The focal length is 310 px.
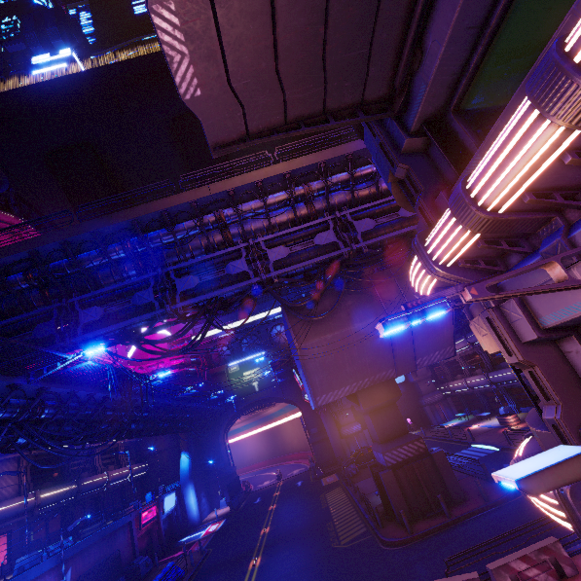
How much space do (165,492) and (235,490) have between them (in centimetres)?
896

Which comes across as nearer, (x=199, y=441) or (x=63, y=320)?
(x=63, y=320)

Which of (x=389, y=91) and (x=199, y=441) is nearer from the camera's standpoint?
(x=389, y=91)

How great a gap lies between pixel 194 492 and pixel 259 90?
43.8 m

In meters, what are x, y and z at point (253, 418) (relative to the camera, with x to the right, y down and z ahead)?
(-8.68, 30.29, 72.20)

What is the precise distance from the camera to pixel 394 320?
3.02 metres

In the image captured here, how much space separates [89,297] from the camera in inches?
629

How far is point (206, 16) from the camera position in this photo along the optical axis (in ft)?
15.1

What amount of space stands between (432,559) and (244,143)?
701 inches

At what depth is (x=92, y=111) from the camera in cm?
5800

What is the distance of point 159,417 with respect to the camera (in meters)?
26.7

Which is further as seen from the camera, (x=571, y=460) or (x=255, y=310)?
(x=255, y=310)

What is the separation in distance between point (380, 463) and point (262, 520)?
16.2 metres

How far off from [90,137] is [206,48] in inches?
2818

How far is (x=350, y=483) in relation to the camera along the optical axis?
28.6 metres

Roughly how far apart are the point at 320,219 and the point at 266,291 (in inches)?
198

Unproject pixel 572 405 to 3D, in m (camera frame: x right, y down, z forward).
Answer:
(4.63, 1.89, 5.10)

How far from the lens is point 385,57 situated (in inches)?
238

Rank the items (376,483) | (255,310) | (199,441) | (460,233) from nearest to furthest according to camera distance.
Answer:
(460,233)
(376,483)
(199,441)
(255,310)

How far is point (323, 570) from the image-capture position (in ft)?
51.5

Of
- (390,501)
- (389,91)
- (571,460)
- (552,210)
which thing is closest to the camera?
(571,460)

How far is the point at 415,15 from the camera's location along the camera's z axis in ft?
17.6

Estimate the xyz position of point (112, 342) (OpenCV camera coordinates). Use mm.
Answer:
(-9265, 2711, 16033)
